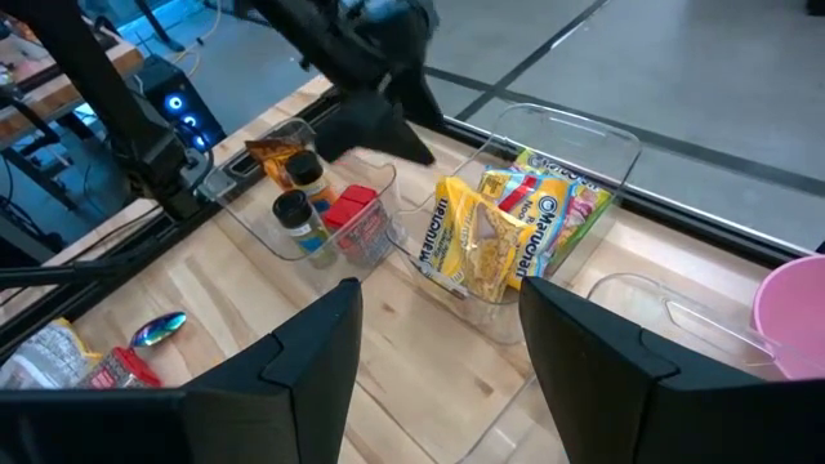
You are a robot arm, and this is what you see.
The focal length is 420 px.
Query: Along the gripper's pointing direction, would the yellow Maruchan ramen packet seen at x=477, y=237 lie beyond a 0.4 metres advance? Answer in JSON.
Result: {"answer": false}
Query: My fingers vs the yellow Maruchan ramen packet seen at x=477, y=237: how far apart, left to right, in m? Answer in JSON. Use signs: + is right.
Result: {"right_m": 0.055}
